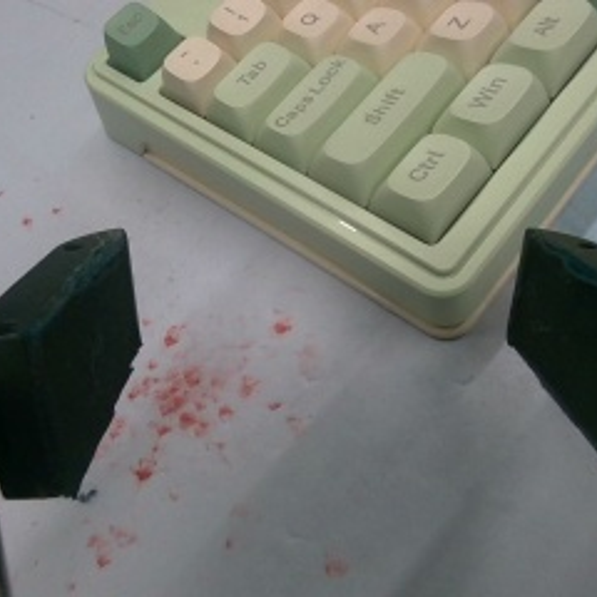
What width must the gripper clear to close on the Ctrl key at 421,197 (centimeters)?
=> 2.2
From the keyboard at 396,128, how far is the Ctrl key at 421,197 (centimeters)?
=> 2.0
